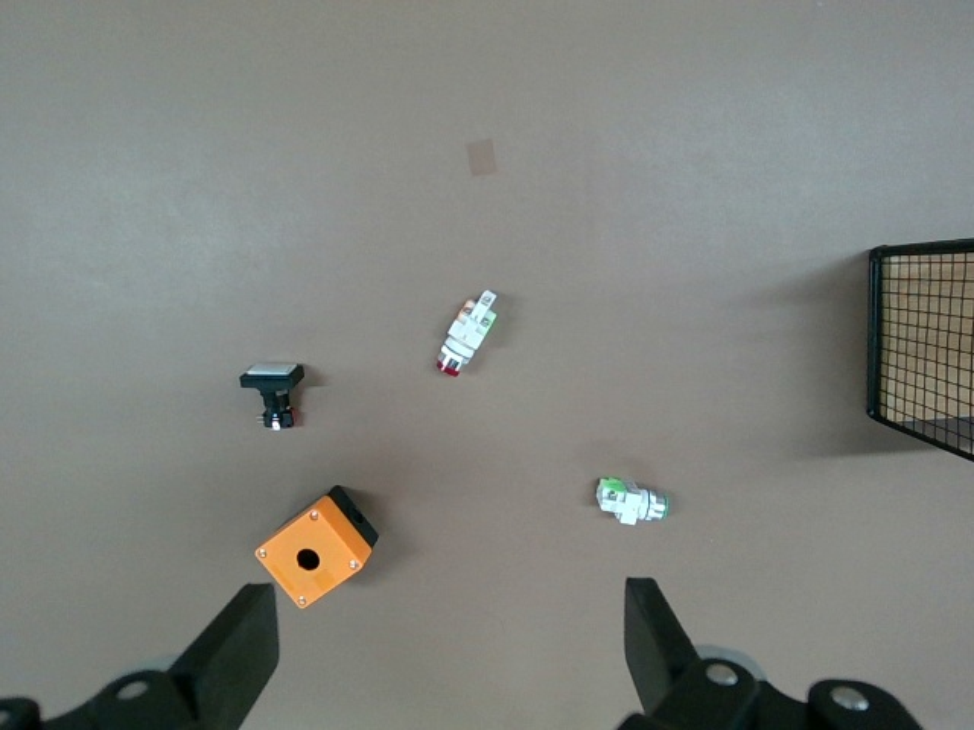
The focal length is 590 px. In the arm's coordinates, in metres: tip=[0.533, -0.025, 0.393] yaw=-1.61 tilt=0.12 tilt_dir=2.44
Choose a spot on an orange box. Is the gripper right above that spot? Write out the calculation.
Orange box: pixel (315, 545)
Where the gripper would land: (511, 360)
Gap right in the picture ≈ -0.178 m
Gap up in the picture ≈ -0.156 m
Picture right, in the arm's axes = (cos(yaw), sin(yaw)) = (cos(-1.61), sin(-1.61)) = (-0.039, -0.999)
Picture up, in the arm's axes = (-sin(yaw), cos(yaw)) = (0.999, -0.039)
Move = gap right × picture right + gap up × picture up = -0.178 × (-0.039, -0.999) + (-0.156) × (0.999, -0.039) = (-0.149, 0.184) m
New position = tip + move = (0.533, -0.025) + (-0.149, 0.184) = (0.384, 0.159) m
Distance to move = √((-0.149)² + 0.184²) = 0.237 m
Lined up (within 0.02 m)? 0.237 ≥ 0.02, so no
